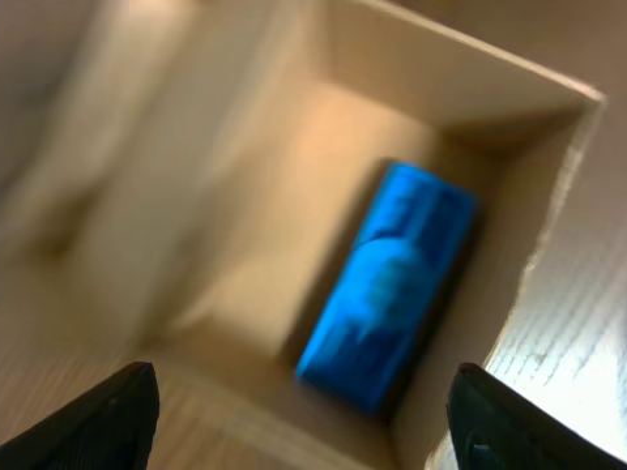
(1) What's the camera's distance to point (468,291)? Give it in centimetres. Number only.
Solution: 24
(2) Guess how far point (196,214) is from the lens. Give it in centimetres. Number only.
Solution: 29
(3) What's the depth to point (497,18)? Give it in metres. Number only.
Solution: 0.29
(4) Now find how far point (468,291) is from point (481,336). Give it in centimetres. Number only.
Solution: 5
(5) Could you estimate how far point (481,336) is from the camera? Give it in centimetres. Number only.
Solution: 19
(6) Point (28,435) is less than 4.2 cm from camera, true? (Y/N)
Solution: N
